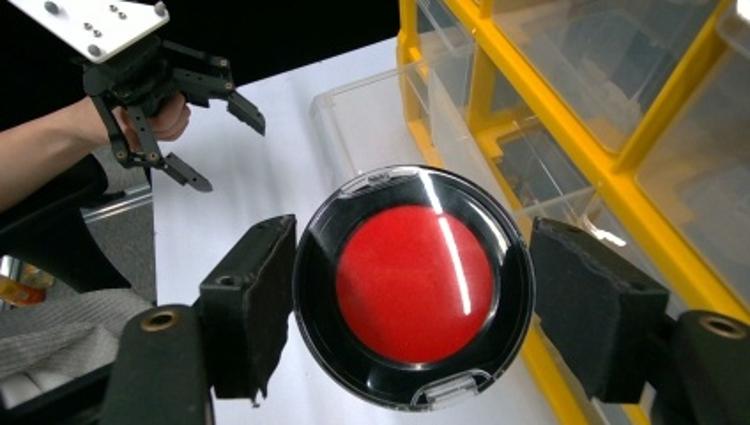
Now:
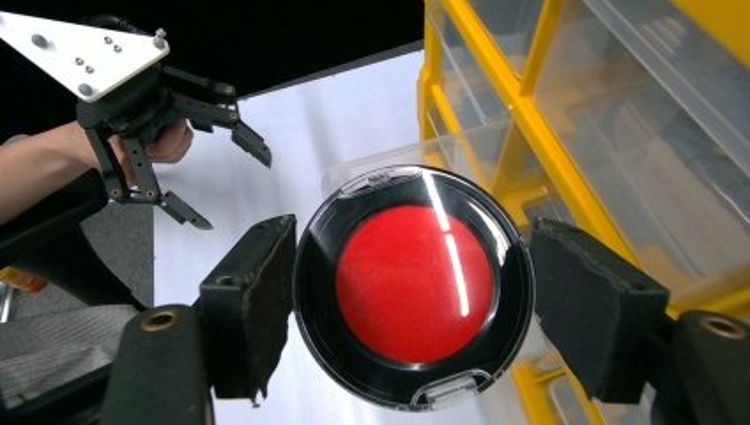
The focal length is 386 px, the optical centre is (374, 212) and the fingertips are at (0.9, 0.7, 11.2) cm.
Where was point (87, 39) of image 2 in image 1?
[95, 7]
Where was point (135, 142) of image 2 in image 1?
[138, 109]
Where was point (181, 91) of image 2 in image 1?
[179, 64]
